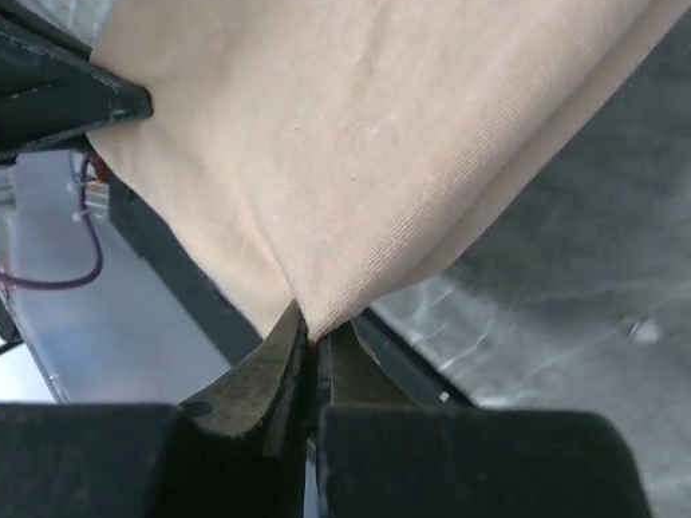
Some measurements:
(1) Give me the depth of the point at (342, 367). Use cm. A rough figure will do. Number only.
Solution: 9
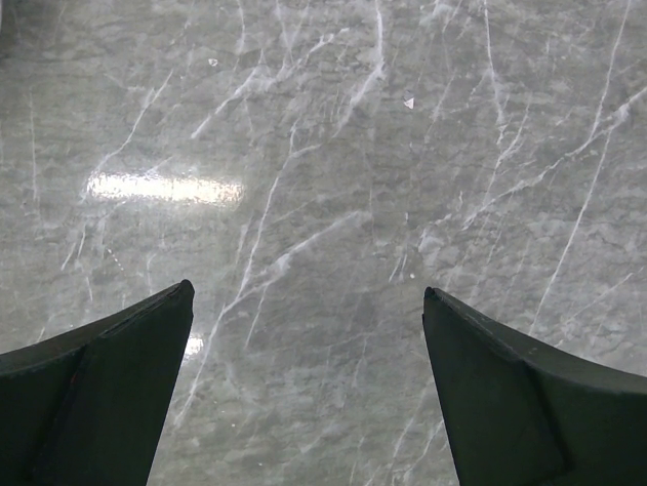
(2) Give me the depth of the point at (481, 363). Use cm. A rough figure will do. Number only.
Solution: 10
